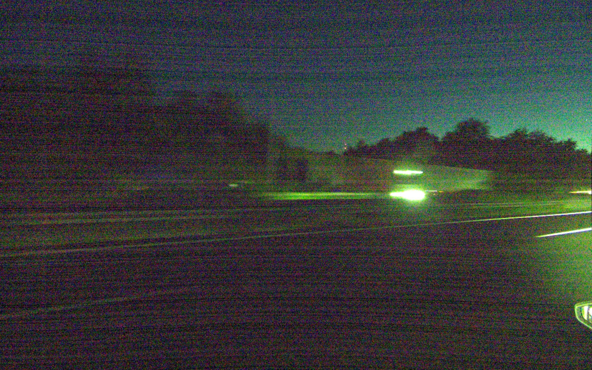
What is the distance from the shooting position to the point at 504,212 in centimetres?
1994

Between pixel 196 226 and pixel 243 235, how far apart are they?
1571mm

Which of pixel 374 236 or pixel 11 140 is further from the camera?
pixel 11 140

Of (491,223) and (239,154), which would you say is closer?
(491,223)

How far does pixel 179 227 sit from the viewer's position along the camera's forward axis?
9.38 meters

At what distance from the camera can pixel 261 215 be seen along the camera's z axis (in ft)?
37.3

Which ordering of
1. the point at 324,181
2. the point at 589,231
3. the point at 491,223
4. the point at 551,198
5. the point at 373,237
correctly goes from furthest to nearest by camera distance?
the point at 324,181 > the point at 551,198 > the point at 491,223 > the point at 589,231 > the point at 373,237

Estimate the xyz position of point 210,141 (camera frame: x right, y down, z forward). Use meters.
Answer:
(-9.96, -4.96, 34.29)

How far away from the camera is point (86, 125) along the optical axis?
89.7 ft

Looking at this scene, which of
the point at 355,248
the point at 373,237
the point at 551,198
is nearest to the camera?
the point at 355,248

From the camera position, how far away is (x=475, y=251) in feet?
24.2

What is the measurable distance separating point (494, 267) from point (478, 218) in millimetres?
11300

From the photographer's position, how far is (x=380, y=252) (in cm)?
701

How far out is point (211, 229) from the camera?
983cm

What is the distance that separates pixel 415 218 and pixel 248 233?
30.1ft

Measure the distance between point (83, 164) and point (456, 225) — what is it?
99.7 ft

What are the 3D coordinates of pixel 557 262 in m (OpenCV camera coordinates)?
(5.49, 1.53, 6.44)

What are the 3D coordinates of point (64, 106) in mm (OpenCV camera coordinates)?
(-20684, -6883, 26877)

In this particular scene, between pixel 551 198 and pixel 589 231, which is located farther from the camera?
pixel 551 198

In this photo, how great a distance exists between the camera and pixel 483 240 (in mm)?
9048

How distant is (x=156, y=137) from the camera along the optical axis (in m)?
31.1

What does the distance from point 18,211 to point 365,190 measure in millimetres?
35604

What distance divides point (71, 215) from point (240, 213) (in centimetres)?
495
